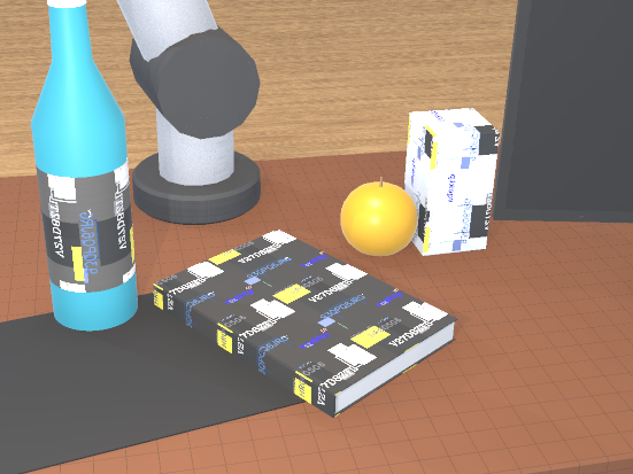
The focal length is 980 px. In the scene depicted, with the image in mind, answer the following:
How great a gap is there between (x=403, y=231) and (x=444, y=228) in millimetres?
52

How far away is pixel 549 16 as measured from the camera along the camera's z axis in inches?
30.32

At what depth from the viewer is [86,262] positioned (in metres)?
0.838

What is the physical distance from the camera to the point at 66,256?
2.747ft

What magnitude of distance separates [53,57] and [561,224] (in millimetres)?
581

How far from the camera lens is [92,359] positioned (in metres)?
0.833

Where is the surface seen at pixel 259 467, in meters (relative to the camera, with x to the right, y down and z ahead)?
(-0.042, 0.170, 0.721)

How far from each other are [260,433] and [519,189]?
30.5 centimetres

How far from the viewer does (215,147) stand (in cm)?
105.0

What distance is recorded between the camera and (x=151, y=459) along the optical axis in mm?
726

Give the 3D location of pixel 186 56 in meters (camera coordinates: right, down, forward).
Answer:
(-0.129, -0.180, 0.972)

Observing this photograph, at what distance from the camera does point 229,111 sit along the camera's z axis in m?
1.018

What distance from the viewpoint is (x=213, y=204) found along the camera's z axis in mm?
1046

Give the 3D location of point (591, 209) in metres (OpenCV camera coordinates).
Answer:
(0.241, -0.024, 0.852)

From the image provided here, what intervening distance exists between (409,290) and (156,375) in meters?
0.267

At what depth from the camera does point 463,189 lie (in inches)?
38.67

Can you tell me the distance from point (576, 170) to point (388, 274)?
0.226 metres

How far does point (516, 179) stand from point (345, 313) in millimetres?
190
